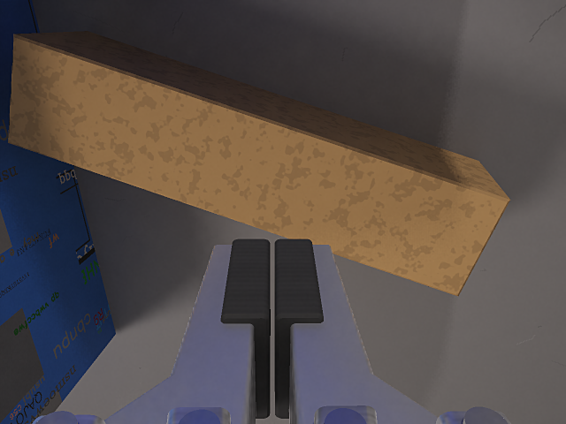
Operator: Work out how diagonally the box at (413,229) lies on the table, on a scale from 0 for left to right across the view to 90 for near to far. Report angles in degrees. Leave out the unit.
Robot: 17
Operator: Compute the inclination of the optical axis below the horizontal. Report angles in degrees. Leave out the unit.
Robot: 66
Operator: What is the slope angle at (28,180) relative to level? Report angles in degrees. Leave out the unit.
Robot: 90
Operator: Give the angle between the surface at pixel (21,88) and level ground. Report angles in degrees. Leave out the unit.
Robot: 0
